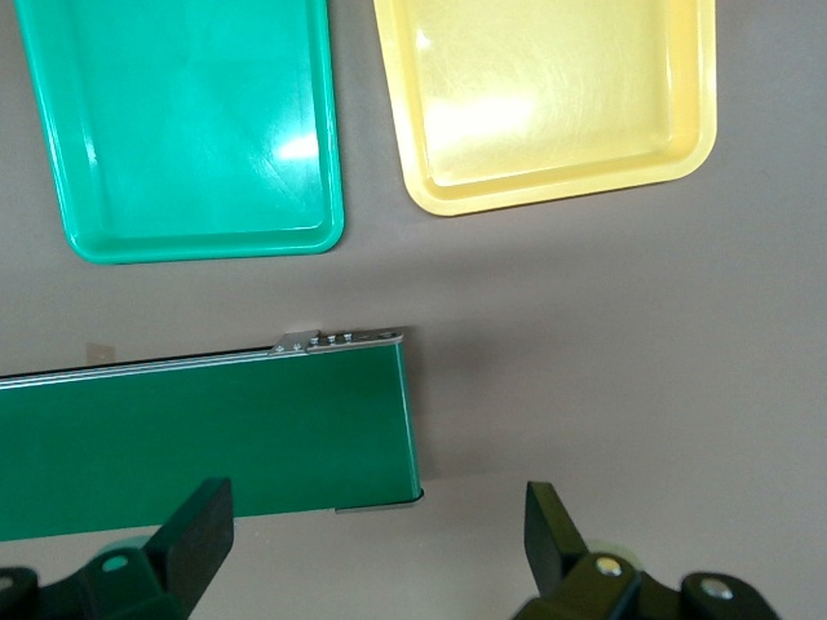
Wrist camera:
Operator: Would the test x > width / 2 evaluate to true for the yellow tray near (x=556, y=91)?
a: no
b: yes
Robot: b
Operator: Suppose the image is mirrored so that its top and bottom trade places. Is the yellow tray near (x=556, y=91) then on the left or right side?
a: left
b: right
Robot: b
